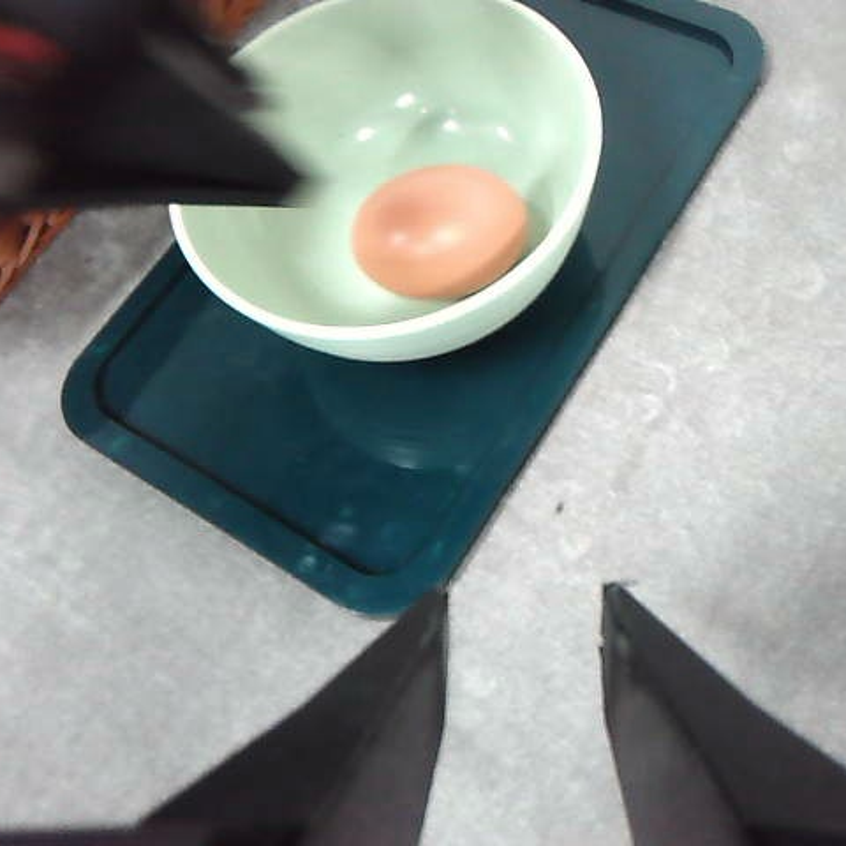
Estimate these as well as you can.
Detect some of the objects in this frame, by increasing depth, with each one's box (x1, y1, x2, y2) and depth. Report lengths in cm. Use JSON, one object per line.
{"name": "orange egg", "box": [352, 166, 527, 298], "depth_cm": 24.4}
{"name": "dark green tray", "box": [63, 0, 763, 613], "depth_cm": 26.6}
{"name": "light green bowl", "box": [171, 0, 603, 361], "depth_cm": 28.7}

